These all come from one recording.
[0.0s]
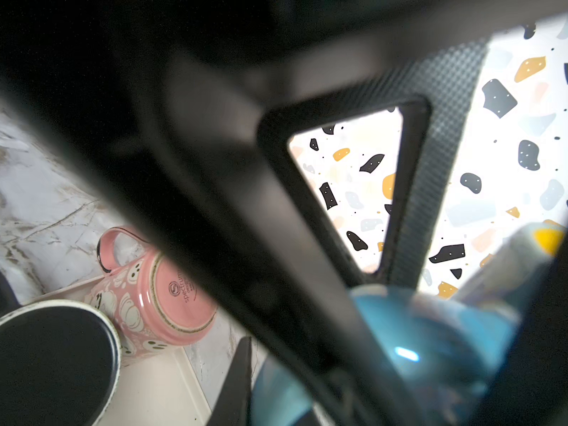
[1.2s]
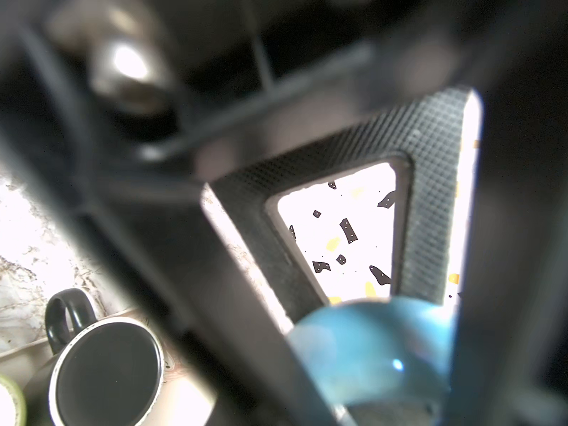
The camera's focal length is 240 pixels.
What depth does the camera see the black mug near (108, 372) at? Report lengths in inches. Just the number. 6.8
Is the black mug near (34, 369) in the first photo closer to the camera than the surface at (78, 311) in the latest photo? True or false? True.
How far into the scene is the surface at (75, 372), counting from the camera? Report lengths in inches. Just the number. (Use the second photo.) 6.1
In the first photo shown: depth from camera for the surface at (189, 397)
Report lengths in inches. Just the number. 10.9
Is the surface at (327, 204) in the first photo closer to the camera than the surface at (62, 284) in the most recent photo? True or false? False.
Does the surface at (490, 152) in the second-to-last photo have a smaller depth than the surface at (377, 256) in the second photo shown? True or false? True.
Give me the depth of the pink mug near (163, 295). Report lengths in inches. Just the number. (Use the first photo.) 7.1
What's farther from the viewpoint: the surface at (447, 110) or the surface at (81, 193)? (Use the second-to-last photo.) surface at (81, 193)
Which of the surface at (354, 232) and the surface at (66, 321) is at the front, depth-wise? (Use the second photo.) surface at (66, 321)
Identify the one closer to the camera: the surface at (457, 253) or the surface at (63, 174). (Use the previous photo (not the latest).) surface at (63, 174)
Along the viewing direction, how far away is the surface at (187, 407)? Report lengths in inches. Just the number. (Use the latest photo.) 11.3
